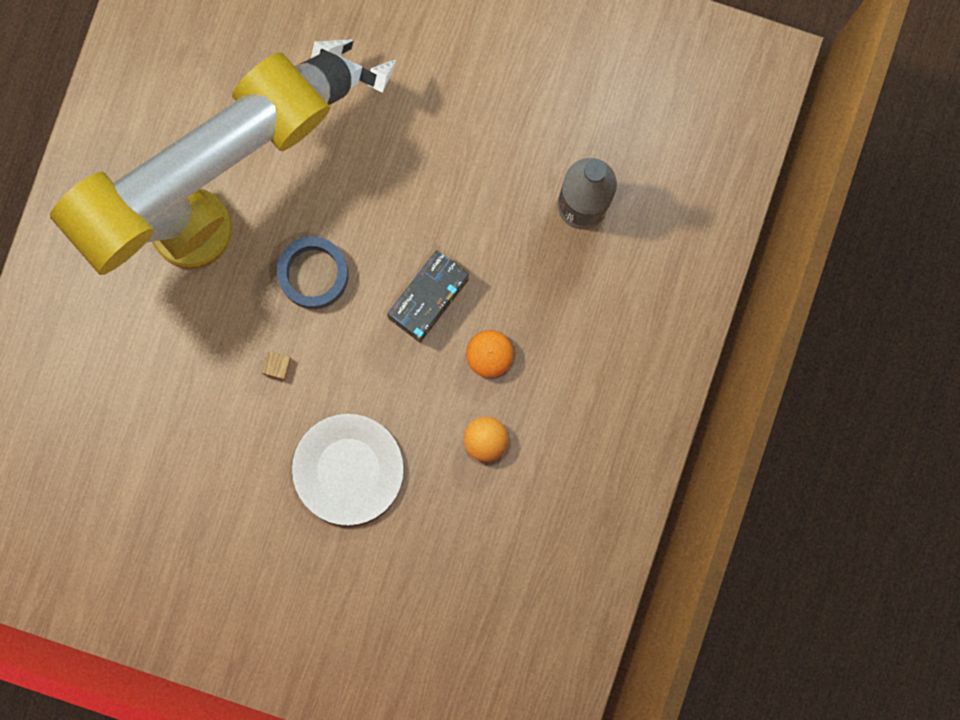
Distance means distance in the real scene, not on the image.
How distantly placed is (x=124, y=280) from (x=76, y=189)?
18.89 inches

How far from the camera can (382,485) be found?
3168 millimetres

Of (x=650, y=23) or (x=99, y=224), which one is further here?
(x=650, y=23)

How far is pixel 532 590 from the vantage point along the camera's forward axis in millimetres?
3166

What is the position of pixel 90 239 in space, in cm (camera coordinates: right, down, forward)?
(-50.0, -15.5, 273.1)

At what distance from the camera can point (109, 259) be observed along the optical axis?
8.969ft

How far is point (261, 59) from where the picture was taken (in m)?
3.230

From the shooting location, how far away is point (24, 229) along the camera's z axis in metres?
3.204

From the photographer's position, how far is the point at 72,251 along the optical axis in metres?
3.202

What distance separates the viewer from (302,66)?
2938 millimetres

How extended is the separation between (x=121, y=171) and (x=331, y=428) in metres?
0.504

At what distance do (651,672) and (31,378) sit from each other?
3.389 feet

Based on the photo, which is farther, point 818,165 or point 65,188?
point 65,188

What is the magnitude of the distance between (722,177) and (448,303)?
46.1 cm

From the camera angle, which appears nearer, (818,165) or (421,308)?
(818,165)

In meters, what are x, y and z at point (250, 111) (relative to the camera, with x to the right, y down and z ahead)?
(-0.308, -0.333, 2.852)

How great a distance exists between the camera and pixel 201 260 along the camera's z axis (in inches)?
124.72

